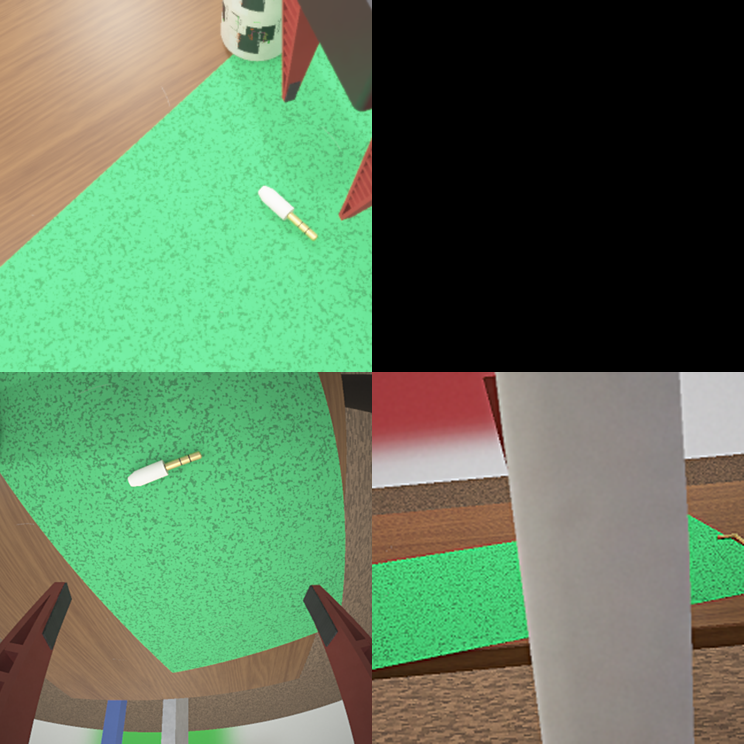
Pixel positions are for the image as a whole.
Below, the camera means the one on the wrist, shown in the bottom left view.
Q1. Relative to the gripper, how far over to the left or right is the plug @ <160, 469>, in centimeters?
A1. 1.5 centimeters to the left

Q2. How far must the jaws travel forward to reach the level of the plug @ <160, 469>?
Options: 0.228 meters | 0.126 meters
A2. 0.126 meters

